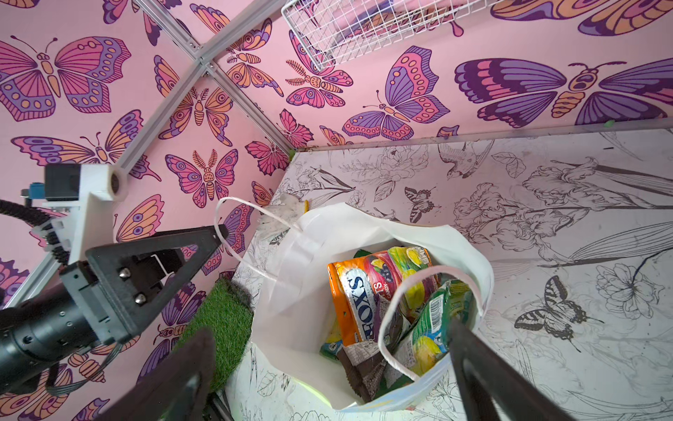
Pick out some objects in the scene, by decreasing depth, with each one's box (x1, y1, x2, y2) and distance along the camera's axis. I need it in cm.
1. green artificial grass mat: [177, 277, 253, 392], 68.1 cm
2. orange snack bag: [328, 251, 401, 346], 32.4 cm
3. white paper bag: [251, 203, 494, 412], 30.8 cm
4. brown snack bag: [337, 340, 386, 403], 25.0 cm
5. green snack bag: [380, 282, 472, 393], 22.3 cm

